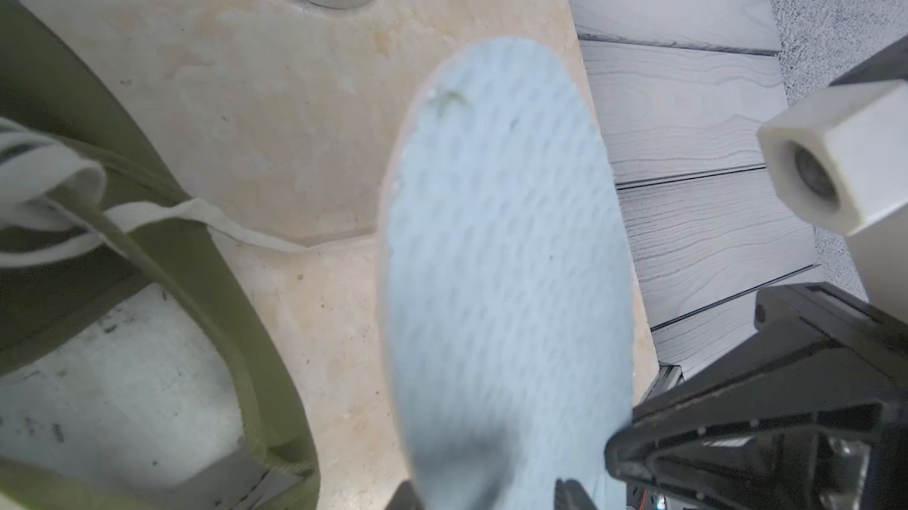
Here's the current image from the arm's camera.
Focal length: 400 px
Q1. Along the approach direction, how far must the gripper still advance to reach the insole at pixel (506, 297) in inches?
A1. 0.5

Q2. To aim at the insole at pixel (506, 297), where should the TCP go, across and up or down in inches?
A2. right: 0.3, up: 1.6

